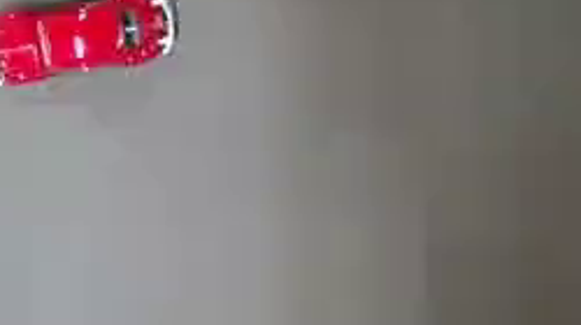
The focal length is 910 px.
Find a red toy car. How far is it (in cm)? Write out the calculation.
Location: (122, 29)
Opposite edges: (72, 3), (86, 71)
Span in the image = √((86 - 72)² + (71 - 3)²) = 69 px
Real span ≈ 4.1 cm
Depth = focal length · real span / span in the image = 910 · 4.1 / 69 = 54.1 cm
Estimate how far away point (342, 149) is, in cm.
57.5
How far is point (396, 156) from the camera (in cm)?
57.5
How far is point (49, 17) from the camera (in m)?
0.535
